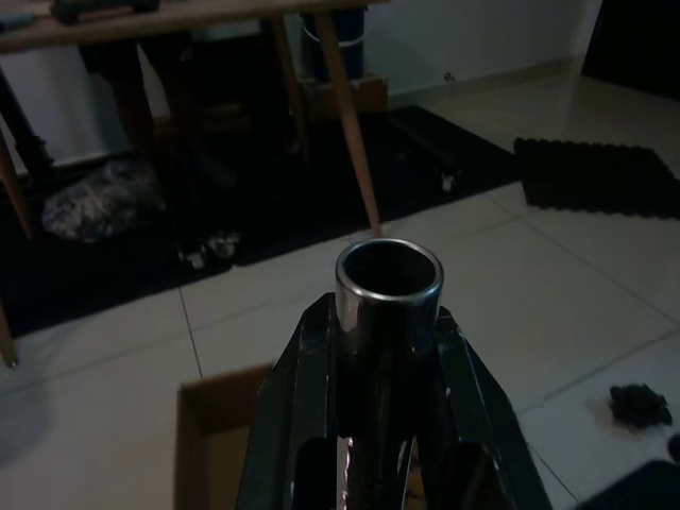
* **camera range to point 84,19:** 71.4 cm
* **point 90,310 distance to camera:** 103.0 cm
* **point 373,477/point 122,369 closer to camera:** point 373,477
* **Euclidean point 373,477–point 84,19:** 88.5 cm
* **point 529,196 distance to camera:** 130.4 cm
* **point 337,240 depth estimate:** 118.2 cm
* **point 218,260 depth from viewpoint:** 114.4 cm
